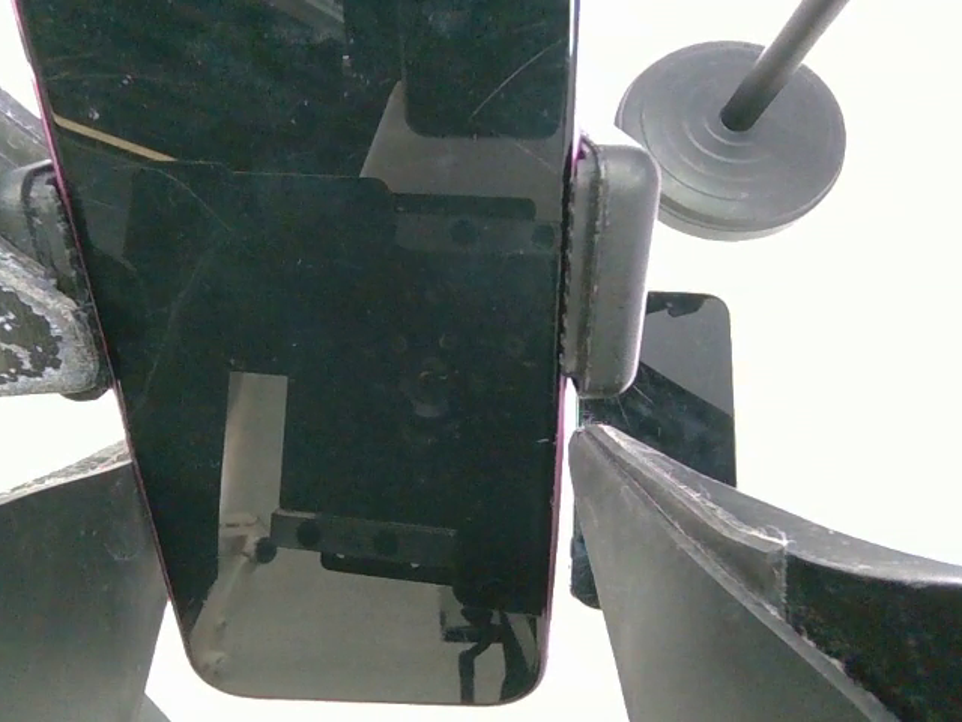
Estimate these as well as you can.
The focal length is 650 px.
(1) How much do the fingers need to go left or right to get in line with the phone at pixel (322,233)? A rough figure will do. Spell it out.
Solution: Left by seven millimetres
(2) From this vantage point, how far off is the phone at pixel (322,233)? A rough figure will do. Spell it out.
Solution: Eighty-five millimetres
